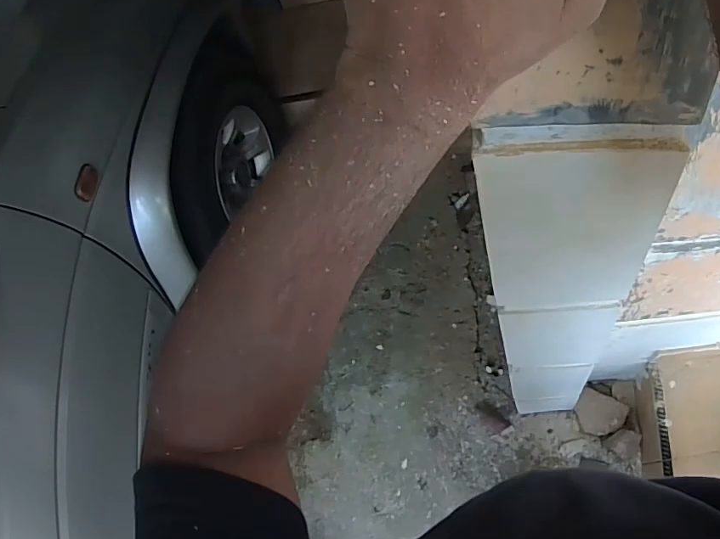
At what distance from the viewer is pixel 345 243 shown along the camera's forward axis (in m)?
0.223

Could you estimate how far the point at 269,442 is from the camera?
0.963 feet

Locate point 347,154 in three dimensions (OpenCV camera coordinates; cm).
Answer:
(-0.6, -4.5, 20.4)

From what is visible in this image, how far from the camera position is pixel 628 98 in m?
0.277

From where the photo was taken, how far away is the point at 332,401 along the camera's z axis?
5.346 feet

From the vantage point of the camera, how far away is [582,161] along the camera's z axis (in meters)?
0.338

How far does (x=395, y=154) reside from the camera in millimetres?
201

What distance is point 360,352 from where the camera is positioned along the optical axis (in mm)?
1637

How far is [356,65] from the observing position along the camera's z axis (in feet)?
0.631

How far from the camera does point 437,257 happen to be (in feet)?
5.491
